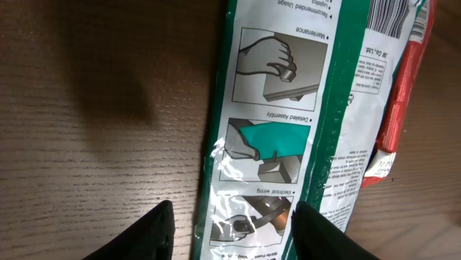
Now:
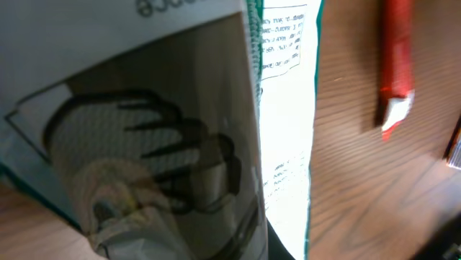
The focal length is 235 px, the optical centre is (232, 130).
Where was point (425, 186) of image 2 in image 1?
[442, 248]
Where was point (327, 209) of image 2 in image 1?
hidden
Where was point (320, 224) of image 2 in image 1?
hidden
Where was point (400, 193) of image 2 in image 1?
[414, 245]
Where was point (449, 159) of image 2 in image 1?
out of view
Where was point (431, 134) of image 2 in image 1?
[450, 197]
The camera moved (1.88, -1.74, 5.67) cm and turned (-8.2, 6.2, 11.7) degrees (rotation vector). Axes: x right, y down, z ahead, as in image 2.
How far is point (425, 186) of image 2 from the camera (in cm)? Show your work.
In image 1: (442, 248)
Lens distortion: small
Without the rotation = (442, 248) rotated by (8.2, -6.2, -11.7) degrees = (406, 165)
Disparity in y = 165 − 186 = -21 px
Pixels from centre = 165 − 130 = 35 px
Depth = (focal length × move down − pixels from centre × move ahead) ÷ disparity = (235 × (-1.74) − 35 × 5.67) ÷ (-21) = (-408.9 − 198.45) ÷ (-21) = -607.35 ÷ (-21) = 28.9 cm
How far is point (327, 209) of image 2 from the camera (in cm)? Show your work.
In image 1: hidden, so can't triangulate
Estimated depth ≈ 18.0 cm
